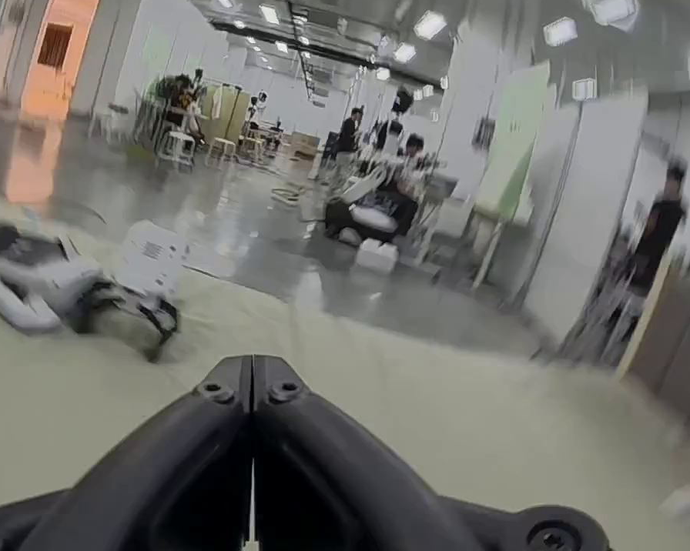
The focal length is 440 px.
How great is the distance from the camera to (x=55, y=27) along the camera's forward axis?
196.01 inches

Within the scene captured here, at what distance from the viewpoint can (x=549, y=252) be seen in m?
3.405

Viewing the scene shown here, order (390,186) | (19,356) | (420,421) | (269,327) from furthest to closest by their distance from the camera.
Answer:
1. (390,186)
2. (269,327)
3. (420,421)
4. (19,356)

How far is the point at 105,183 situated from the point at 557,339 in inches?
146.81

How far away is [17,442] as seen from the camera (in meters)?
0.349

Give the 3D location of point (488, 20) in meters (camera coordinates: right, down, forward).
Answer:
(2.205, -3.415, 5.287)

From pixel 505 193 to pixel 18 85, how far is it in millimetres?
7107

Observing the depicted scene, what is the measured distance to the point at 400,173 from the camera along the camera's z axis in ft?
13.497

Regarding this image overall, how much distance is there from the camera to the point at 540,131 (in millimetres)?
3581

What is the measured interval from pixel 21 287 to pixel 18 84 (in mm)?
7122

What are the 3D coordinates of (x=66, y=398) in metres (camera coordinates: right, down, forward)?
(-0.321, 0.167, 0.448)

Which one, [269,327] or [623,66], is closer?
[269,327]

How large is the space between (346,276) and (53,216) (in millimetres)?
1994

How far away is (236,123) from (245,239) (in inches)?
148.20

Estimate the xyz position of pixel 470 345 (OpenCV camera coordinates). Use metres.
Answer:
(0.748, 0.432, 2.581)

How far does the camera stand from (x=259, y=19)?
19.954ft

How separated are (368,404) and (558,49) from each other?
275.38 inches

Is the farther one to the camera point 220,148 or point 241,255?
point 220,148

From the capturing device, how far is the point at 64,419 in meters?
0.417

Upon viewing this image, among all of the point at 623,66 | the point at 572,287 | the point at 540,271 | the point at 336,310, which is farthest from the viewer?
the point at 623,66

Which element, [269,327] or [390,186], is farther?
[390,186]

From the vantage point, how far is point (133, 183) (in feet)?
11.663

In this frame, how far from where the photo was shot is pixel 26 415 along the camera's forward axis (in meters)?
0.388
